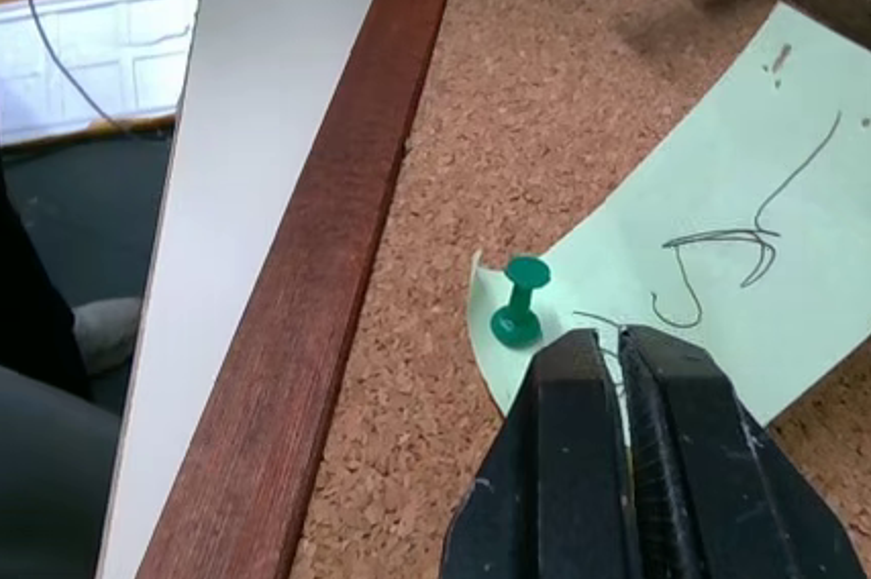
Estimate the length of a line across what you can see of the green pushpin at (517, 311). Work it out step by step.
Actual size ~ 1.4 cm
Edge pixels: (511, 347), (528, 257)
Size in pixels = sqrt((528 - 511)**2 + (347 - 257)**2) = 92 px
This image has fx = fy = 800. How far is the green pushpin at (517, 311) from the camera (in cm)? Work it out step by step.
Distance from the camera = focal length * actual size / size in pixels = 800 * 1.4 / 92 = 12.2 cm
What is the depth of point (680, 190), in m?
0.136
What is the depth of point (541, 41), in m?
0.185
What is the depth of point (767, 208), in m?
0.124
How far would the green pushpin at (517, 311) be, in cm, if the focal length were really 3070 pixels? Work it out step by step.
Distance from the camera = focal length * actual size / size in pixels = 3070 * 1.4 / 92 = 46.7 cm
